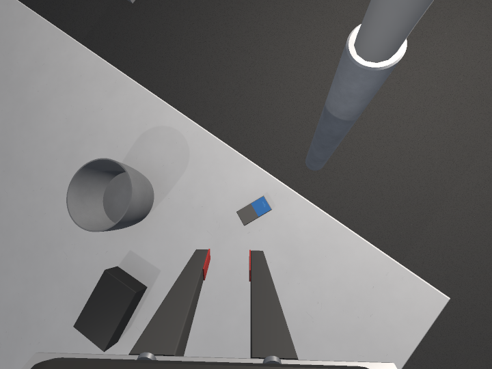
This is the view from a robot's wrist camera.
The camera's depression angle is 77°.
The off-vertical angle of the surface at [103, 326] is 90°.
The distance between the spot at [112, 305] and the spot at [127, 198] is 172 mm.
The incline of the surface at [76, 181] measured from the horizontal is 89°.
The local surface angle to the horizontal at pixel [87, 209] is 85°.
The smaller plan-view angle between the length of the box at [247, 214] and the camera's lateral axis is 30°.
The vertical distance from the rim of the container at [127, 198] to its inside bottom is 64 mm.
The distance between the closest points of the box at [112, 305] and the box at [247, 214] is 194 mm.
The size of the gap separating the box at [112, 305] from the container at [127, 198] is 64 mm.
